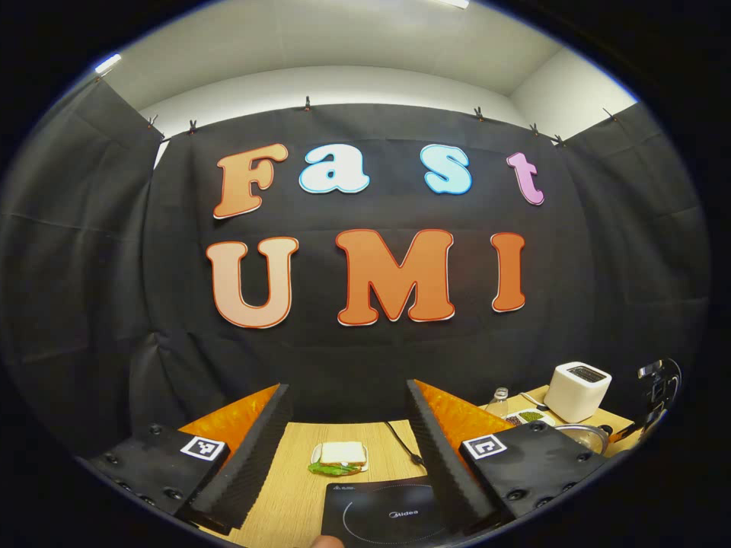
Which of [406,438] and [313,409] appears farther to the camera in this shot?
[313,409]

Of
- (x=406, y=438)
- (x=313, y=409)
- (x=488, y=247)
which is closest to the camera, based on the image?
(x=406, y=438)

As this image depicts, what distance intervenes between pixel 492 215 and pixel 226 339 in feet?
3.32

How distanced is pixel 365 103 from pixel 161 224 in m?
1.02

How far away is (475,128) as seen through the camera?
0.80m

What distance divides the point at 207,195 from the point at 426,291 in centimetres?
85.5

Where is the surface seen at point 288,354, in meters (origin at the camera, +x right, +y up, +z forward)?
(-0.226, -0.276, 0.670)

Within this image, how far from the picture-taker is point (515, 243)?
741 mm

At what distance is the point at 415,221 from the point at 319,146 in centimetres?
46.7

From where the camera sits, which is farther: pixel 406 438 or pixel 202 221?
pixel 202 221

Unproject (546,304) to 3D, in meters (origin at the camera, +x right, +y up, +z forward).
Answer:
(0.694, -0.124, 0.735)

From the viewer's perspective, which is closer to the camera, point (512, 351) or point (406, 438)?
point (406, 438)

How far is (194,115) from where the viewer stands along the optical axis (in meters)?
0.89

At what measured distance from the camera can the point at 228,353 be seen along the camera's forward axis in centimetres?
66.7

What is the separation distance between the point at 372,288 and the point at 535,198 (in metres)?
0.79

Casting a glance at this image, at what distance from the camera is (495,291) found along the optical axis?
2.369 feet

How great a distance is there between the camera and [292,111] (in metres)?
0.79

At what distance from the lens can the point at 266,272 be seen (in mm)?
696

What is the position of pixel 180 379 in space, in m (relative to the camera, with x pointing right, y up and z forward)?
(-0.649, -0.432, 0.606)

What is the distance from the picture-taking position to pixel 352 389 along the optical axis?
0.67m

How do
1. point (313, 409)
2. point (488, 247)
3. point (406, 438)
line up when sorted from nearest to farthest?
point (406, 438), point (313, 409), point (488, 247)

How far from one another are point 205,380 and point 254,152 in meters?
0.99

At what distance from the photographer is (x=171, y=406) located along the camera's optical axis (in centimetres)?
54.1
